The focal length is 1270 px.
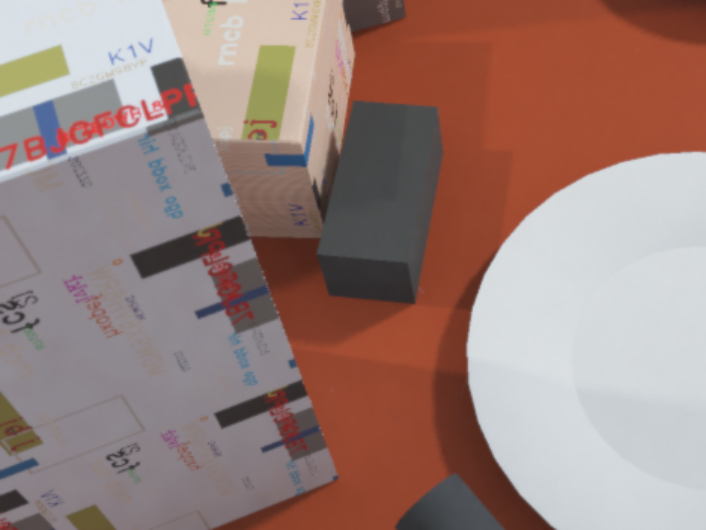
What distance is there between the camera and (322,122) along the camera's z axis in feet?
1.668

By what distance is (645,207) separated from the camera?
0.501 metres

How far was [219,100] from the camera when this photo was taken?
0.484 m

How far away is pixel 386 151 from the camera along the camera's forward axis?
1.659ft

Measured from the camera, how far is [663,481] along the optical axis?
0.449 meters

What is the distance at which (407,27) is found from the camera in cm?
58.0

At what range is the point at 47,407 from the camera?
363 millimetres

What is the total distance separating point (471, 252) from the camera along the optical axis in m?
0.513
